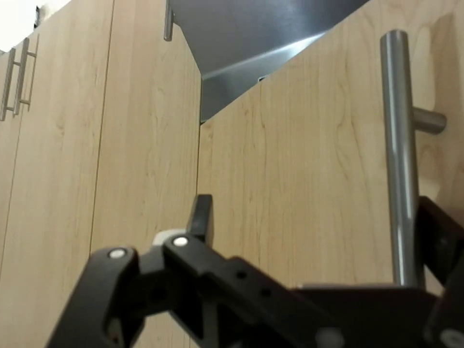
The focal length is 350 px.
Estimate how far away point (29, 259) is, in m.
0.750
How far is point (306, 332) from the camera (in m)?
0.070
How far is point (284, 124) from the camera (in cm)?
39.4
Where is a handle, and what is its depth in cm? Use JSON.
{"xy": [11, 63], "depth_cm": 99.8}
